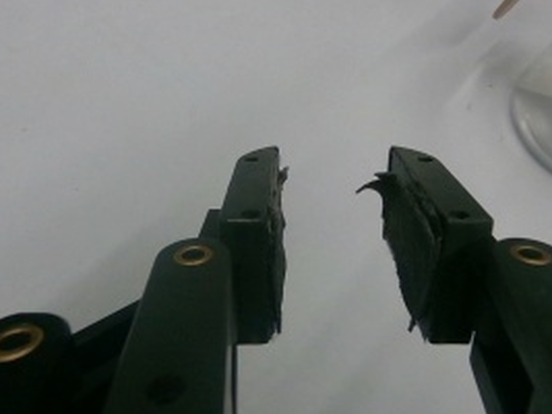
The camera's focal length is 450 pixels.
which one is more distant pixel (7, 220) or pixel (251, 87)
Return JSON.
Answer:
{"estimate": "pixel (251, 87)"}
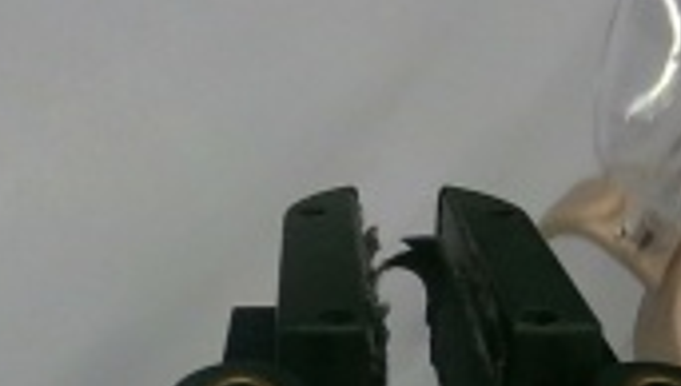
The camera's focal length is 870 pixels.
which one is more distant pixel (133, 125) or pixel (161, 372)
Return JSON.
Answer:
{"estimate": "pixel (133, 125)"}
